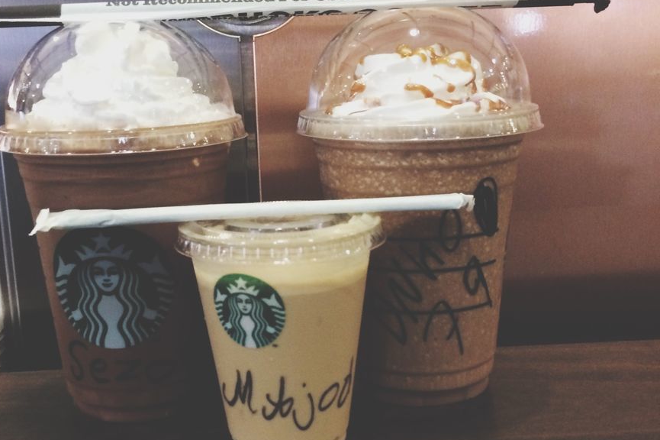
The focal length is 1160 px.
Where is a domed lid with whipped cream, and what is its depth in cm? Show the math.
Pixel: (420, 79)
Edges: (312, 85), (527, 76)
Apparent size = √((527 - 312)² + (85 - 76)²) = 215 px
True size ≈ 9.0 cm
Depth = focal length · true size / apparent size = 1160 · 9.0 / 215 = 48.6 cm
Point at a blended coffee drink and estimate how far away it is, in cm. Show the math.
Pixel: (426, 146)
Edges: (416, 11), (437, 401)
Apparent size = √((437 - 416)² + (401 - 11)²) = 391 px
True size ≈ 16.1 cm
Depth = focal length · true size / apparent size = 1160 · 16.1 / 391 = 47.8 cm
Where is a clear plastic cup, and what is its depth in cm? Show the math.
Pixel: (122, 160)
Edges: (116, 23), (128, 418)
Apparent size = √((128 - 116)² + (418 - 23)²) = 395 px
True size ≈ 16.1 cm
Depth = focal length · true size / apparent size = 1160 · 16.1 / 395 = 47.3 cm
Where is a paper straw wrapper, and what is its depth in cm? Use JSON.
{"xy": [286, 3], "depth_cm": 47.8}
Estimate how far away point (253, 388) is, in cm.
44.3
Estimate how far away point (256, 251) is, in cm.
42.9
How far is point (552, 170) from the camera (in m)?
0.594
